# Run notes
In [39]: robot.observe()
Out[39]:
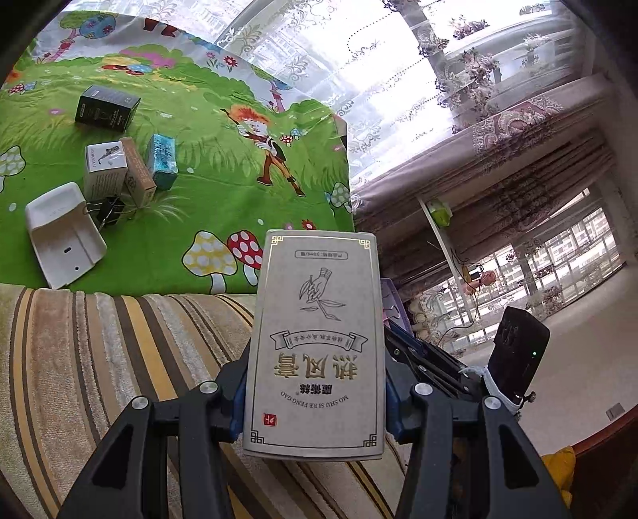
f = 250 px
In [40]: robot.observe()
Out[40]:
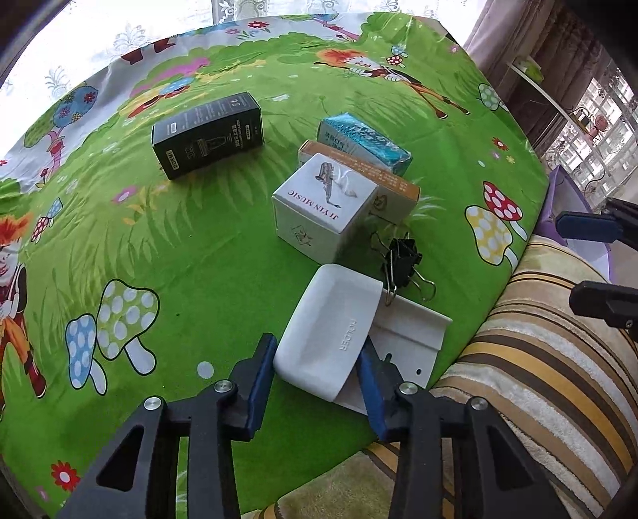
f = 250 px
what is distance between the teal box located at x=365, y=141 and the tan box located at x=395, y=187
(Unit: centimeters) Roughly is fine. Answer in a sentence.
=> It comes to 5 centimeters.
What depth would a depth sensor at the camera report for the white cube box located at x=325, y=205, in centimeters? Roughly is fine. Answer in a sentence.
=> Its depth is about 11 centimeters.
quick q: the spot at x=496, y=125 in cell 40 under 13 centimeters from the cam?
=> Nope
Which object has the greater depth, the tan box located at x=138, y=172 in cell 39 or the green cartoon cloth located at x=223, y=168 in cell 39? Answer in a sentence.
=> The green cartoon cloth is further away.
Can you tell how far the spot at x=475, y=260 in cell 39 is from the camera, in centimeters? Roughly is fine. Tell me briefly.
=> Around 148 centimeters.
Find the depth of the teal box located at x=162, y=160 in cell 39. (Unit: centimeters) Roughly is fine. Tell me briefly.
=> Maybe 20 centimeters.
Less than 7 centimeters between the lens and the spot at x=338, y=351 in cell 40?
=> Nope
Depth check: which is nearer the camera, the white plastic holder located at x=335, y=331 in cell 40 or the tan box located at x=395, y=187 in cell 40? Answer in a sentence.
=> The white plastic holder is nearer the lens.
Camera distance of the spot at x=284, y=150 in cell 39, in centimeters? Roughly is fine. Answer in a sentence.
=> I'd say 48 centimeters.
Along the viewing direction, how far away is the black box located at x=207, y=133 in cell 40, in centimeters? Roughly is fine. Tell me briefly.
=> About 14 centimeters from the camera.
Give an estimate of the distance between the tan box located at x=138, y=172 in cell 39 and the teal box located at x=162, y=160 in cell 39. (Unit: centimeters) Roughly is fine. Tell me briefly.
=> About 4 centimeters apart.
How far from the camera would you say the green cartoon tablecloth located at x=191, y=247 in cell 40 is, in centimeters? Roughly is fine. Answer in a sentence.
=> The green cartoon tablecloth located at x=191, y=247 in cell 40 sits about 14 centimeters away.
